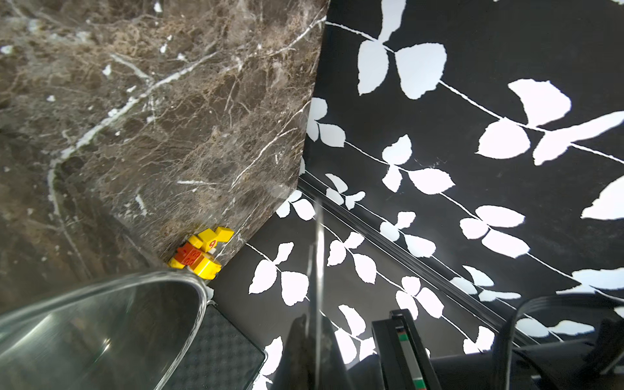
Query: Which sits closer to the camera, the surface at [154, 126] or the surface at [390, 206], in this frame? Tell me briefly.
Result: That would be the surface at [154, 126].
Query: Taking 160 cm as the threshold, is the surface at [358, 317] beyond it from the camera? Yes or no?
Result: No
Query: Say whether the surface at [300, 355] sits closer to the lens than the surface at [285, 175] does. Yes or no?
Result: Yes
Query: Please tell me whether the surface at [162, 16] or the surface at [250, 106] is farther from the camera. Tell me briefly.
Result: Farther: the surface at [250, 106]
